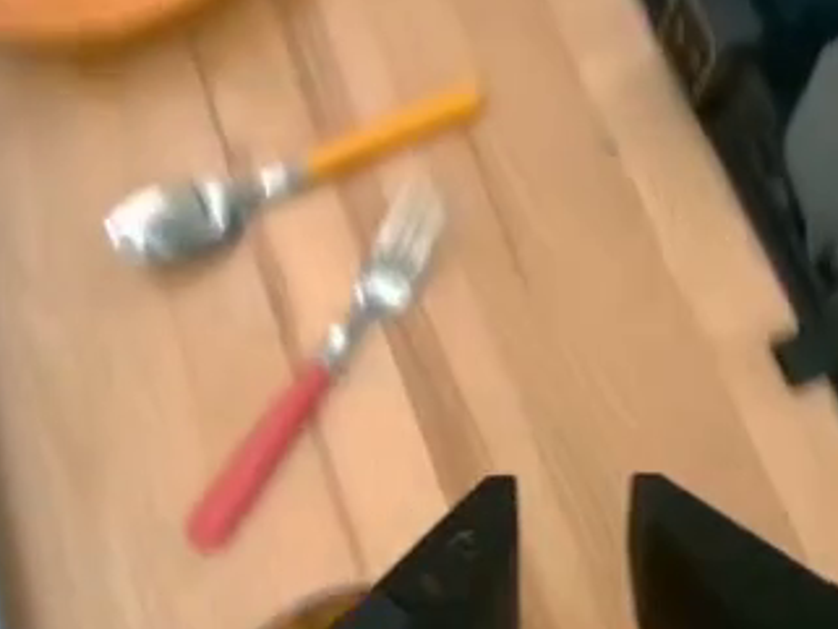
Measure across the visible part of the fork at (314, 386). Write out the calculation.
True size ≈ 19.6 cm
Edges: (209, 549), (435, 201)
Size in pixels = √((435 − 209)² + (549 − 201)²) = 415 px
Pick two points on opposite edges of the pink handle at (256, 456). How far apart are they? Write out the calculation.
True size ≈ 9.9 cm
Edges: (195, 546), (321, 363)
Size in pixels = √((321 − 195)² + (546 − 363)²) = 222 px
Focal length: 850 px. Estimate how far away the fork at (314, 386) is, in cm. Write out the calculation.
Depth = focal length × true size / size in pixels = 850 × 19.6 / 415 = 40.1 cm
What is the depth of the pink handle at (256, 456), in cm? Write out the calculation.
Depth = focal length × true size / size in pixels = 850 × 9.9 / 222 = 37.9 cm
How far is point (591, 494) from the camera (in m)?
0.38
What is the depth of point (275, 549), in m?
0.38
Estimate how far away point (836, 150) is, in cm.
134.9
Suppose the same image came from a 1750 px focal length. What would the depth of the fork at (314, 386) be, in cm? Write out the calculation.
Depth = focal length × true size / size in pixels = 1750 × 19.6 / 415 = 82.7 cm
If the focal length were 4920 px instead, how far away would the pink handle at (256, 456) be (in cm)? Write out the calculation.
Depth = focal length × true size / size in pixels = 4920 × 9.9 / 222 = 219.4 cm
